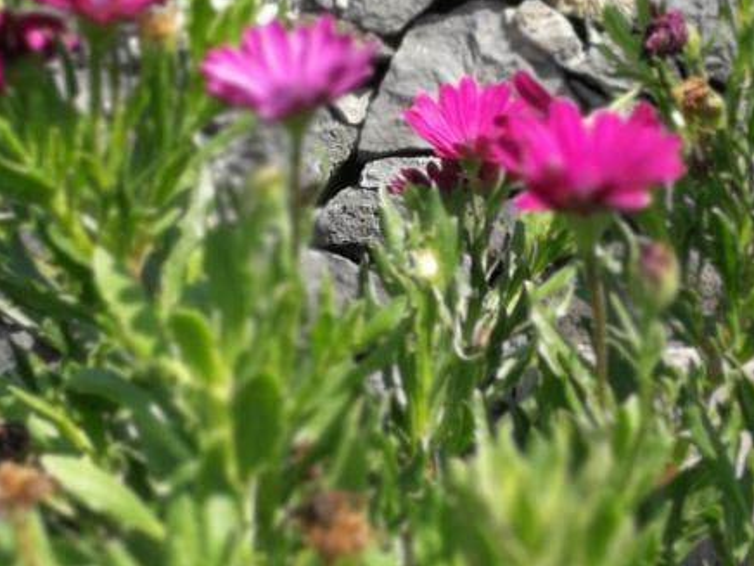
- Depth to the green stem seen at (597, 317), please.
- 89.6 centimetres
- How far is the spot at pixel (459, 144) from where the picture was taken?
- 103.4 centimetres
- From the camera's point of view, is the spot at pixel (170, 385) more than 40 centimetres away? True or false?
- True
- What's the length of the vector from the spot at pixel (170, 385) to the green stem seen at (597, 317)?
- 15.2 centimetres
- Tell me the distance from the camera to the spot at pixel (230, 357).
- 84.0 centimetres
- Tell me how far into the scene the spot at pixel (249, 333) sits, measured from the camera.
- 84.5 centimetres
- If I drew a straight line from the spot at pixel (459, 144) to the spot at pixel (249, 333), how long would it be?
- 21.6 centimetres
